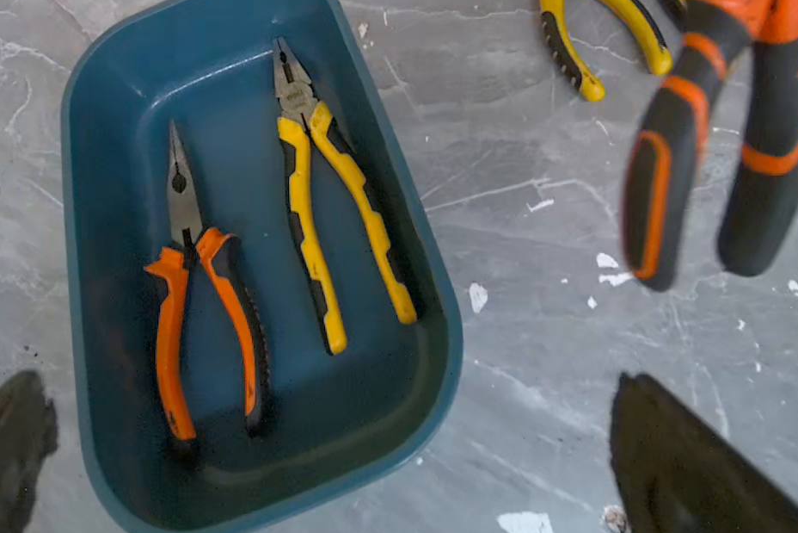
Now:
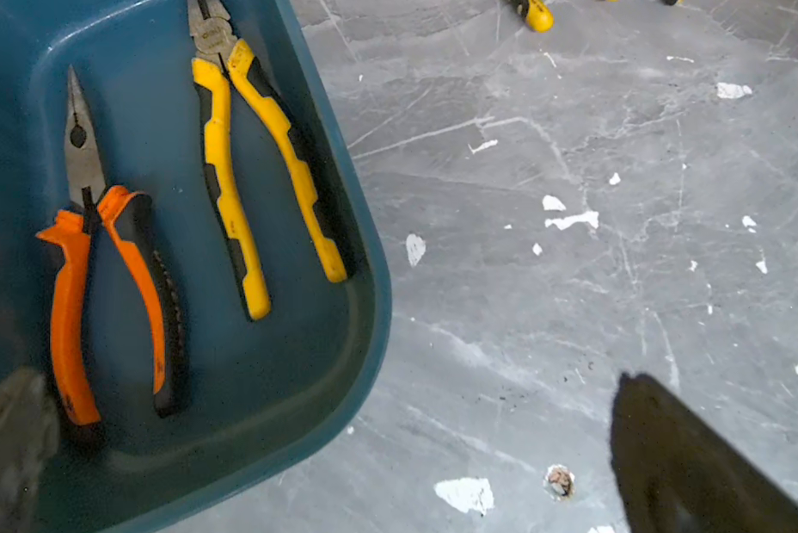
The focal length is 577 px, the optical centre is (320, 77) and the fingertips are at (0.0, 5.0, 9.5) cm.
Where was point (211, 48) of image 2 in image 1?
[294, 109]
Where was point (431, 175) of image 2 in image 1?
[492, 230]
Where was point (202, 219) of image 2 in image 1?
[287, 261]
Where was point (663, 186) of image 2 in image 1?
[711, 249]
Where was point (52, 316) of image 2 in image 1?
[156, 341]
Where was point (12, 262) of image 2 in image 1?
[122, 291]
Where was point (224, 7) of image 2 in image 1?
[306, 72]
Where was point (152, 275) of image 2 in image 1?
[244, 309]
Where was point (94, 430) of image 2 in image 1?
[192, 445]
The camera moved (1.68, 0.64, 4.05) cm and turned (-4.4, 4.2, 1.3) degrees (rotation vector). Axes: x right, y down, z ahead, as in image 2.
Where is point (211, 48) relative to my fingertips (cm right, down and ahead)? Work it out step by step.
In image 1: (294, 109)
Lens distortion: small
Corrected for the turn = (294, 109) rotated by (4.4, -4.2, -1.3) degrees = (252, 66)
Shift in x = 252 - 211 = 41 px
Pixels from centre = 252 - 320 = -68 px
Depth = (focal length * move right - pixels from centre * move ahead) / shift = (577 * 1.68 - (-68) * 4.05) / 41 = (969.36 - (-275.4)) / 41 = 1244.76 / 41 = 30.4 cm
Right of the camera: about -5.8 cm
Down from the camera: about -1.4 cm
From the fingertips = (right, down, depth) - fingertips = (-5.8, -1.4, 30.4) - (0.0, 5.0, 9.5) = (-5.8, -6.4, 20.9) cm
Would the fingertips close on that exact spot? no
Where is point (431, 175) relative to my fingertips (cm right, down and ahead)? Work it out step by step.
In image 1: (492, 230)
Lens distortion: small
Corrected for the turn = (492, 230) rotated by (4.4, -4.2, -1.3) degrees = (447, 178)
Shift in x = 447 - 431 = 16 px
Pixels from centre = 447 - 320 = 127 px
Depth = (focal length * move right - pixels from centre * move ahead) / shift = (577 * 1.68 - 127 * 4.05) / 16 = (969.36 - 514.35) / 16 = 455.01 / 16 = 28.4 cm
Right of the camera: about 5.4 cm
Down from the camera: about 4.5 cm
From the fingertips = (right, down, depth) - fingertips = (5.4, 4.5, 28.4) - (0.0, 5.0, 9.5) = (5.4, -0.5, 18.9) cm
Would the fingertips close on that exact spot? no
